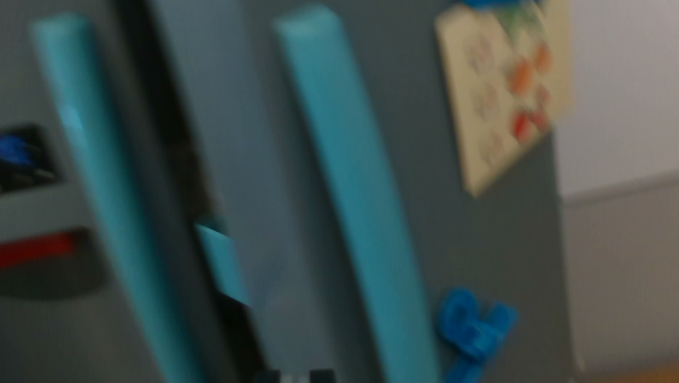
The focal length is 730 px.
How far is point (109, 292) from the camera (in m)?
0.367
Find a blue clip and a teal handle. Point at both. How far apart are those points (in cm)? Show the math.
Blue clip: pixel (476, 336), depth ≈ 29.8 cm
Teal handle: pixel (64, 39), depth ≈ 28.2 cm
Difference in the image plane ≈ 19.9 cm
Depth difference = 29.8 - 28.2 = 1.6 cm
Total distance = sqrt(difference in the image plane^2 + depth difference^2) = sqrt(19.9^2 + 1.6^2) = 20.0 cm
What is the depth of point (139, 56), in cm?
30.2
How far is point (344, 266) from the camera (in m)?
0.242
